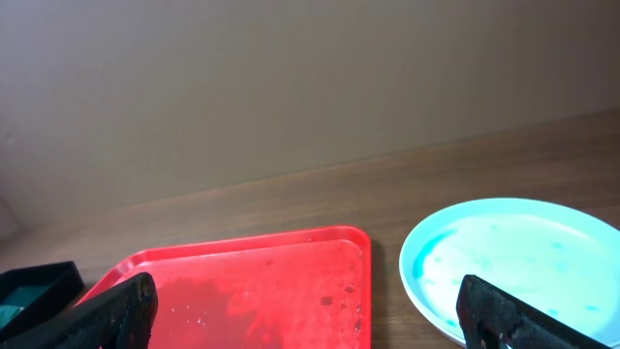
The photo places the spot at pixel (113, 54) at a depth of 59.9cm.
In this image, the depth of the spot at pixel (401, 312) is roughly 29.1cm.
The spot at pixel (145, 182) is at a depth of 72.7cm.
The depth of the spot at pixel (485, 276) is 29.1cm.
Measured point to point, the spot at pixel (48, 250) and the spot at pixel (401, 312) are 74.7cm apart.
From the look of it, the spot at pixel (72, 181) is 75.9cm from the camera.
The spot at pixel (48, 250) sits 66.9cm from the camera.
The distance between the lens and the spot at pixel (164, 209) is 68.3cm.
